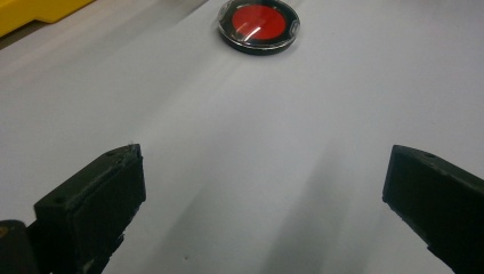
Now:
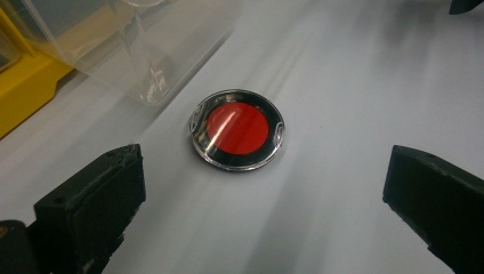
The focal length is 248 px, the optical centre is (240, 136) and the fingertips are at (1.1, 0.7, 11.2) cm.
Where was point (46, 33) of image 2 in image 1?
out of view
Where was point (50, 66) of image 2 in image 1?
out of view
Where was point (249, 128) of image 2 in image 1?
[268, 22]
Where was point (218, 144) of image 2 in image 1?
[241, 32]
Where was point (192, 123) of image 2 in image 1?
[220, 17]
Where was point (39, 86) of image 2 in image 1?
out of view
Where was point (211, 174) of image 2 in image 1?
[232, 53]
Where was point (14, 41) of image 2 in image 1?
out of view
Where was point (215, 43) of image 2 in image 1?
out of view
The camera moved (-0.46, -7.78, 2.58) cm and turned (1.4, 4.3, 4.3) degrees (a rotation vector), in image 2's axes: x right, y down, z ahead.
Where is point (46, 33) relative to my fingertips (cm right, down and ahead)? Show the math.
In image 1: out of view, so can't triangulate
Depth: about 13.6 cm
Right of the camera: about -10.8 cm
Down from the camera: about -5.7 cm
From the fingertips = (right, down, depth) - fingertips = (-10.8, -5.7, 13.6) - (1.1, 0.7, 11.2) = (-11.9, -6.4, 2.4) cm
Between the fingers? no
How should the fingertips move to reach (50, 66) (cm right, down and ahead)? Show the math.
In image 1: out of view, so can't triangulate
Depth: about 16.1 cm
Right of the camera: about -12.5 cm
Down from the camera: about -4.6 cm
From the fingertips = (right, down, depth) - fingertips = (-12.5, -4.6, 16.1) - (1.1, 0.7, 11.2) = (-13.6, -5.3, 4.9) cm
Between the fingers? no
